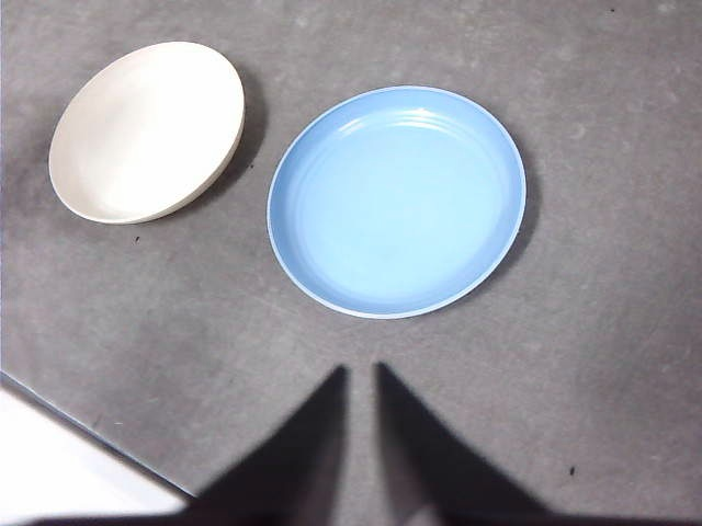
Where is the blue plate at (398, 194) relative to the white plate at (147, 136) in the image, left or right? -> right
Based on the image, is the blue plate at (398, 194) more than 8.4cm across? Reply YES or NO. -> YES.
